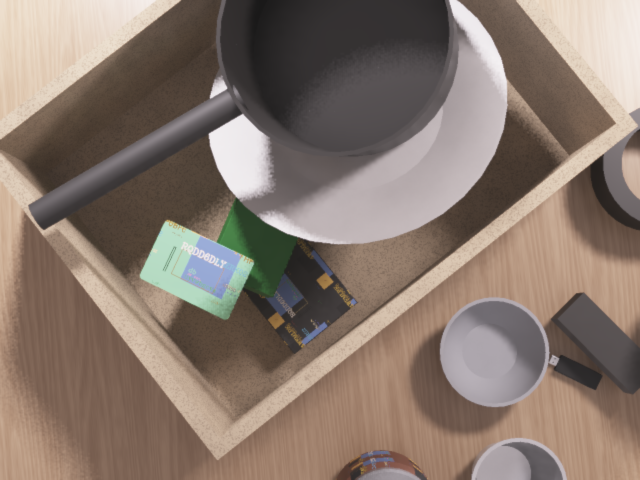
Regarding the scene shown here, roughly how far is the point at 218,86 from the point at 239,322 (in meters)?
0.21

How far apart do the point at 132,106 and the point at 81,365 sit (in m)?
0.23

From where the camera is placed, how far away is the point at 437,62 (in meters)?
0.90

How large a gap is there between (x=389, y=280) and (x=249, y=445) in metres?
0.19

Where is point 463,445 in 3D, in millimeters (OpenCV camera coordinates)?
(126, 181, 1022)

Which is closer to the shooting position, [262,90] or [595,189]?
[262,90]

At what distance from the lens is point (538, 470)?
994 millimetres

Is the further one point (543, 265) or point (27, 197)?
point (543, 265)

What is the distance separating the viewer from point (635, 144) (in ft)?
3.42

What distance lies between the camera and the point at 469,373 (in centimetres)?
102.0

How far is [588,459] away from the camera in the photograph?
1021mm

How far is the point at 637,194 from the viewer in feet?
3.40

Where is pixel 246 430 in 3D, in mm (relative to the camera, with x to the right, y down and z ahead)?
(-54, 140, 854)

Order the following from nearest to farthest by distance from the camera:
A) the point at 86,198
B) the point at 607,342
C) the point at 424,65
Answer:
the point at 86,198, the point at 424,65, the point at 607,342

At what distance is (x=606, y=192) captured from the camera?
1.00 metres

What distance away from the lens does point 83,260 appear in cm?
86.9

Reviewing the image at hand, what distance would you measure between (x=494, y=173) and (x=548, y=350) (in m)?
0.16
